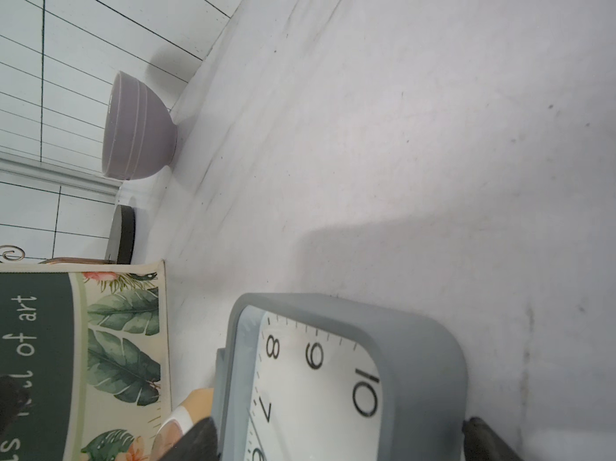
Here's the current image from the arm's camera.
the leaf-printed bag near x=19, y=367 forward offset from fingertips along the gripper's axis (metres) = 0.112
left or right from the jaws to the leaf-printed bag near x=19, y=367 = left
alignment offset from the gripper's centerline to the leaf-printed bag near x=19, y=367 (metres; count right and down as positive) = -0.258, 0.086
